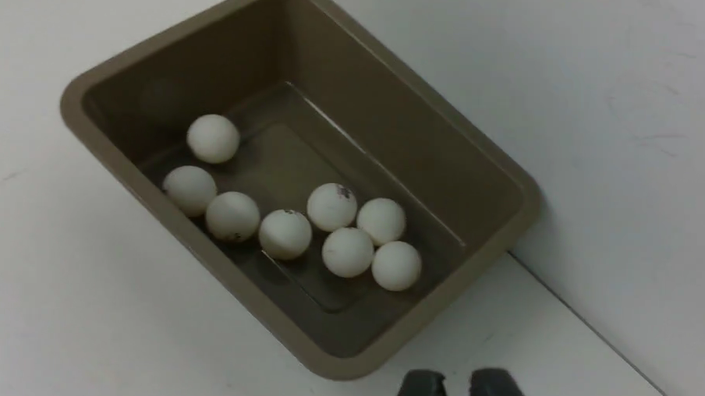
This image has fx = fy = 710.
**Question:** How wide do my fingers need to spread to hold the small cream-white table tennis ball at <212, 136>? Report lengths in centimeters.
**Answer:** 4.1cm

